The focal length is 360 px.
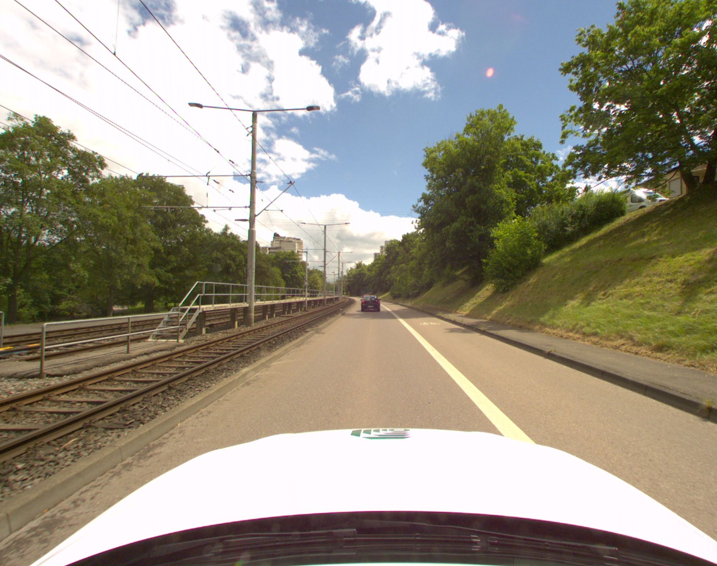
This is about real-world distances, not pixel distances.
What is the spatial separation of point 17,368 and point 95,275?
67.9ft

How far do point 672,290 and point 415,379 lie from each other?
24.4ft

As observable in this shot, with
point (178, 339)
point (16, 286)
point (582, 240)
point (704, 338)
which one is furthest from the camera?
point (582, 240)

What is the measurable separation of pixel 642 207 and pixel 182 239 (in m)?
48.3

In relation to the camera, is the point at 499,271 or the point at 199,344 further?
the point at 499,271

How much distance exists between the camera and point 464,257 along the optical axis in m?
31.1

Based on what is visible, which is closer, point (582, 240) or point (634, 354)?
point (634, 354)

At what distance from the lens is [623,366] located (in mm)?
6201

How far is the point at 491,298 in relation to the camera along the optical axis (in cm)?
2142

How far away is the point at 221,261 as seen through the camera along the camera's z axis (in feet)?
144

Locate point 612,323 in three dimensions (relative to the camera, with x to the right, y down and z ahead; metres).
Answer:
(6.66, 1.05, 9.12)

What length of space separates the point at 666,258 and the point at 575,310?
2847mm

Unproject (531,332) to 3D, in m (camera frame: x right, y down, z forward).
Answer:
(5.86, 1.65, 11.90)

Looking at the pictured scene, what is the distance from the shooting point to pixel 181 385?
6391 millimetres

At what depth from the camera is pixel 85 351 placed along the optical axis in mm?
9927

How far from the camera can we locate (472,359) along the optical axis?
26.8 ft

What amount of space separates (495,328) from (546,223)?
53.3 feet

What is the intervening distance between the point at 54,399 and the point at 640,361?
10.00 m

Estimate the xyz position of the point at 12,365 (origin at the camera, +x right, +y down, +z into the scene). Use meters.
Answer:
(-6.88, 1.64, 7.57)

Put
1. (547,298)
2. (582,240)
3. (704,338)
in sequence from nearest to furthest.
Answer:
1. (704,338)
2. (547,298)
3. (582,240)

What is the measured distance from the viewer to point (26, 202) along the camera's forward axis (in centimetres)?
1800

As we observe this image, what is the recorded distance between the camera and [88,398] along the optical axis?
5763 mm

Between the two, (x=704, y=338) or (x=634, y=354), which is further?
(x=634, y=354)
